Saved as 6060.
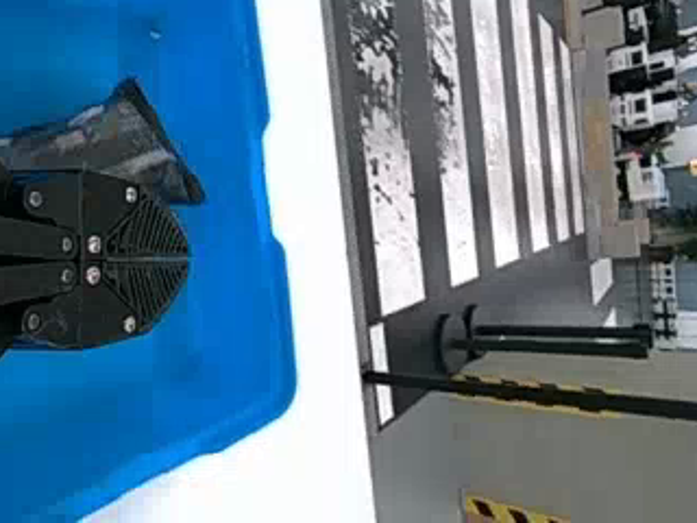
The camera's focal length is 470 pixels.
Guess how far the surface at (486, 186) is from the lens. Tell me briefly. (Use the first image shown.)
It's about 3.10 meters away.
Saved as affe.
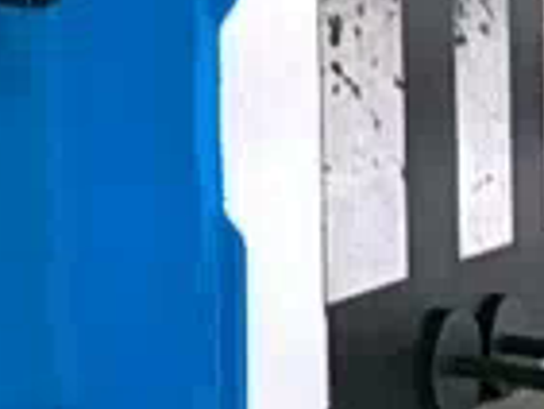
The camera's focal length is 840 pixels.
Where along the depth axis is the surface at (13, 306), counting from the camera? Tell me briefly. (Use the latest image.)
The camera is 0.32 meters from the surface at (13, 306).
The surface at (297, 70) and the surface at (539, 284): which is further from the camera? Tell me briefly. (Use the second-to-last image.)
The surface at (539, 284) is more distant.
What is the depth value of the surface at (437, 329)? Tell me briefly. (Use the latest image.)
2.43 meters, roughly.
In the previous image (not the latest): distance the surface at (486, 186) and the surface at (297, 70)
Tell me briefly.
It comes to 2.82 meters.
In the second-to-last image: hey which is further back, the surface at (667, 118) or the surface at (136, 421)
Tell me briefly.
The surface at (667, 118), I'd say.
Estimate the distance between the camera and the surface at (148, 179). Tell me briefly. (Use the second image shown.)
0.31 meters.
